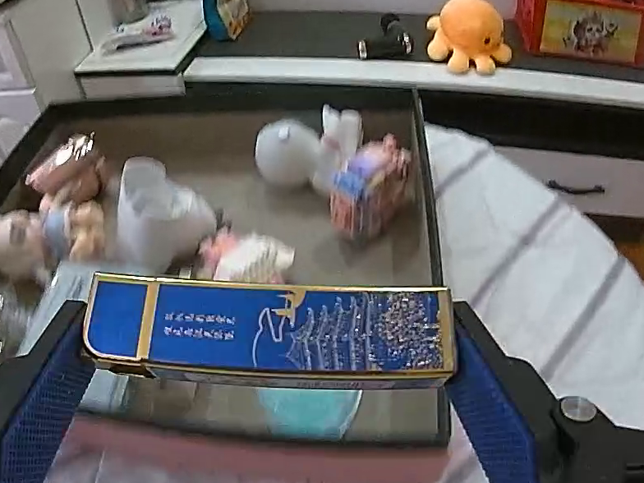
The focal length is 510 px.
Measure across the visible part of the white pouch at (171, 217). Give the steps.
Actual span: about 6.2 cm
Edge pixels: (116, 211), (219, 223)
Span in the image = sqrt((219 - 116)^2 + (223 - 211)^2) = 104 px
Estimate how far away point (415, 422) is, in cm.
20.4
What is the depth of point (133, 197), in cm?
28.5
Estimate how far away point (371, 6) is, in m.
1.297
